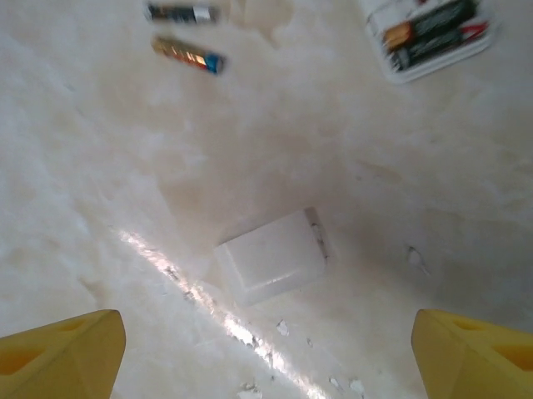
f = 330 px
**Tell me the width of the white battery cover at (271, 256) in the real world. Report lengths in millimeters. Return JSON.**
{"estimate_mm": 38}

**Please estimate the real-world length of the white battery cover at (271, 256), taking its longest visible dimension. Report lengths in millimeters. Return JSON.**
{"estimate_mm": 58}

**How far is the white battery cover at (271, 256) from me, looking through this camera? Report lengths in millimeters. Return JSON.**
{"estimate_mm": 179}

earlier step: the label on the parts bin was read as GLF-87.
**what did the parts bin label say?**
the parts bin label said GLF-87.

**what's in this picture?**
a white plastic piece lies on a pale, marbled surface between two yellow gripper fingers, with some batteries near the top.

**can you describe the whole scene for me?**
a pale, marbled surface fills the view, with a white plastic piece near the middle and a bright streak of light below it. two loose batteries lie at the upper left, and a white device with batteries in it is at the upper right. yellow gripper fingers show at the bottom corners.

